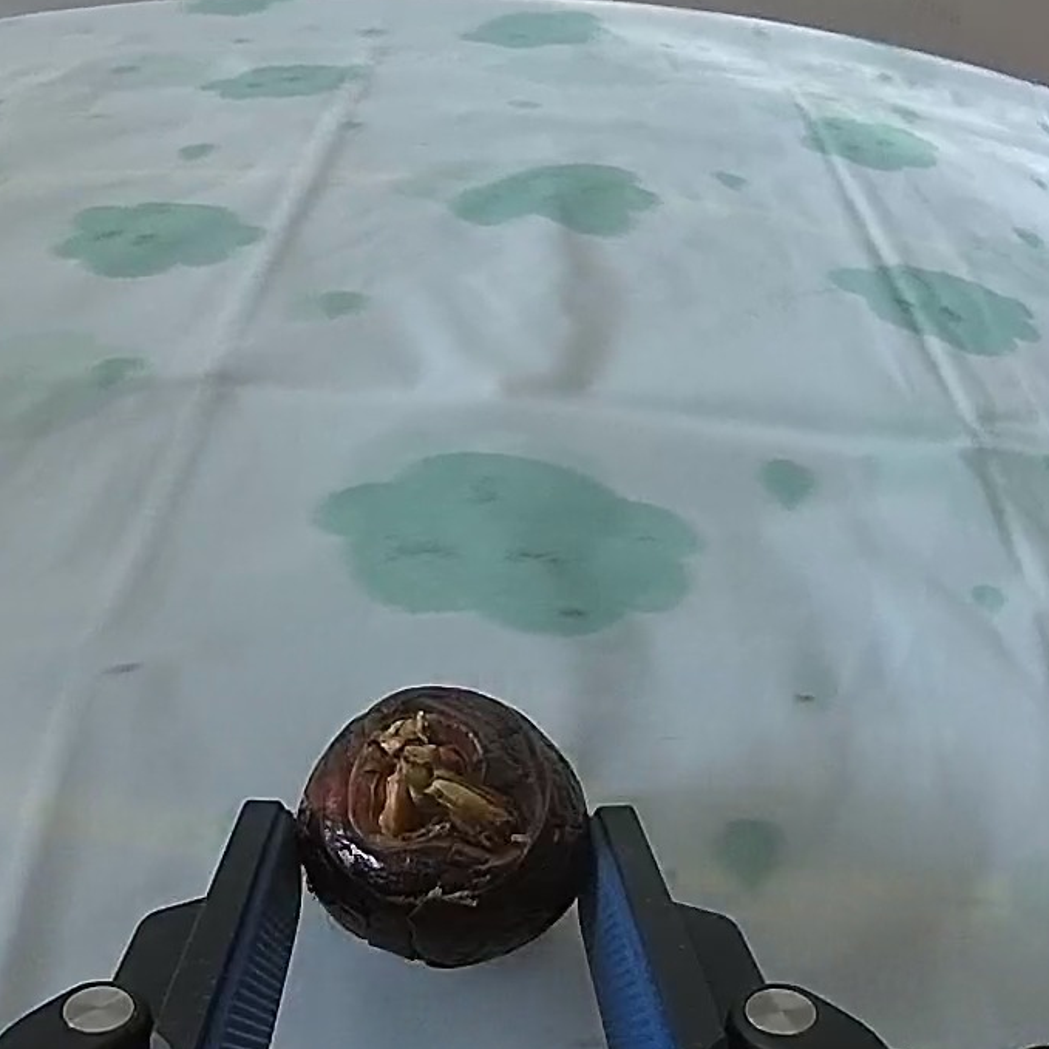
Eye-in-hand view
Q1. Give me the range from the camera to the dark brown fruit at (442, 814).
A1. The range from the camera to the dark brown fruit at (442, 814) is 10.9 cm.

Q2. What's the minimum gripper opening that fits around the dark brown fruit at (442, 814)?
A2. The dark brown fruit at (442, 814) measures 3.5 cm across.

